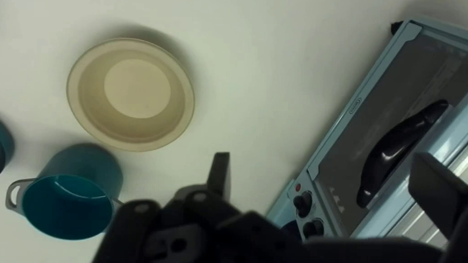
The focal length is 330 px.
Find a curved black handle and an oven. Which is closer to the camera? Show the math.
Curved black handle: pixel (392, 151), depth ≈ 32.7 cm
Oven: pixel (346, 111), depth ≈ 47.4 cm
Depths: 32.7 < 47.4
Answer: curved black handle
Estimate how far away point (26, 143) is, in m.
0.484
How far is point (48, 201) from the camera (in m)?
0.487
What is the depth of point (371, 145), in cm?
52.2
